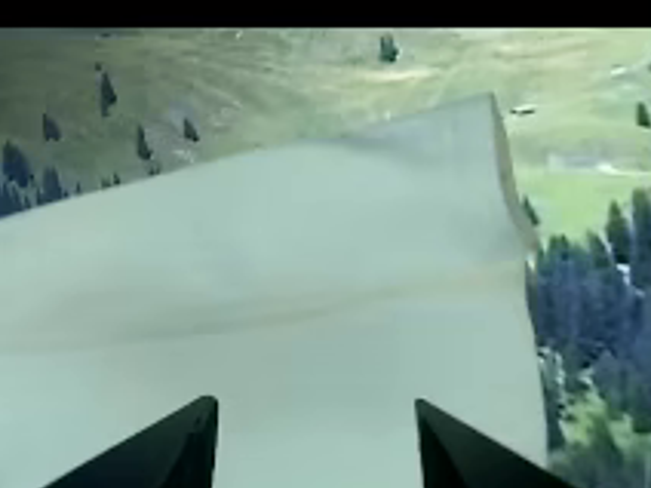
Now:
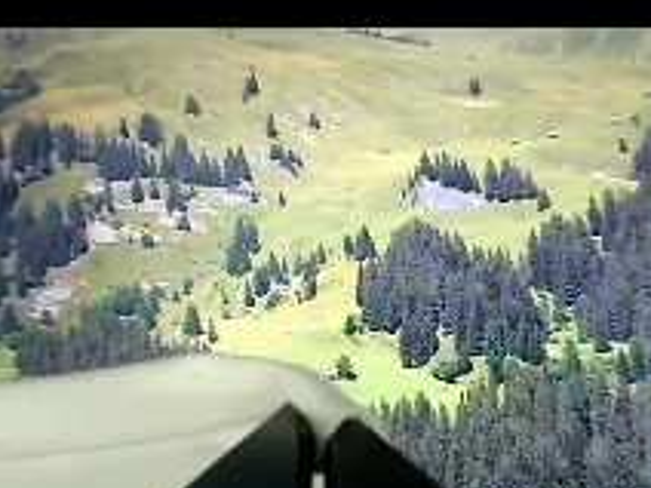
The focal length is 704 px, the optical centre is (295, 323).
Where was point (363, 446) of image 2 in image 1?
on the gripper
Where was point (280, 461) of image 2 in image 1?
on the gripper
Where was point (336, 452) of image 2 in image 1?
on the gripper
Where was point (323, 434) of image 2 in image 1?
on the gripper
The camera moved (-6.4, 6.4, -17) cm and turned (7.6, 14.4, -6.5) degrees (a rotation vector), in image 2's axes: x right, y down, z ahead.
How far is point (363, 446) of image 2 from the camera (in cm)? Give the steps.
Match in image 1: it moves with the camera, so can't triangulate
Estimated depth ≈ 13.4 cm
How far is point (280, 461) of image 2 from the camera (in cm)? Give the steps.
Match in image 1: it moves with the camera, so can't triangulate
Estimated depth ≈ 12.6 cm
